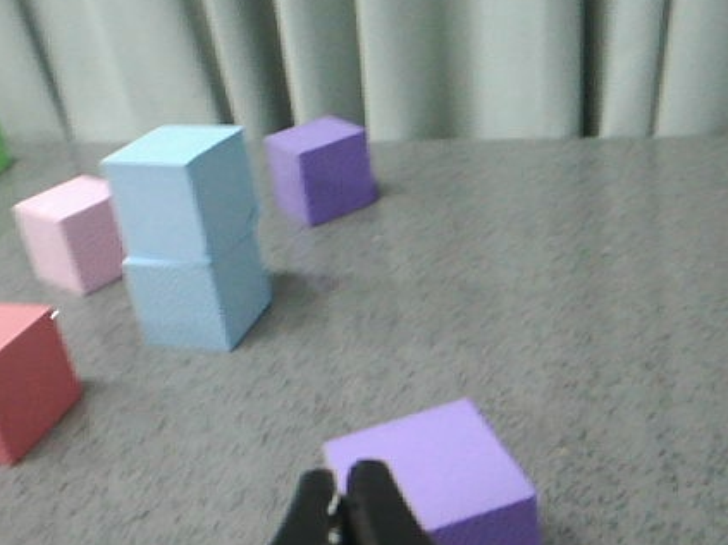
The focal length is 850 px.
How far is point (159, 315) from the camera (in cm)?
51.4
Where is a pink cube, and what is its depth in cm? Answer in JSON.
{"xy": [64, 224], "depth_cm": 58.1}
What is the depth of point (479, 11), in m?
0.72
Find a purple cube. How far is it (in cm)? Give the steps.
Position in the image: (317, 159)
Edge pixels: (311, 123), (331, 219)
Apparent size = sqrt((331 - 311)^2 + (219 - 123)^2) = 98 px
Real size: about 7.7 cm
Distance from the camera = focal length * real size / apparent size = 850 * 7.7 / 98 = 66.8 cm
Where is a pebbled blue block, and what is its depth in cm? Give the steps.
Position in the image: (179, 181)
Edge pixels: (115, 209), (252, 176)
Apparent size = sqrt((252 - 115)^2 + (209 - 176)^2) = 141 px
Real size: about 8.2 cm
Distance from the camera = focal length * real size / apparent size = 850 * 8.2 / 141 = 49.4 cm
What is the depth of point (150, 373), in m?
0.50
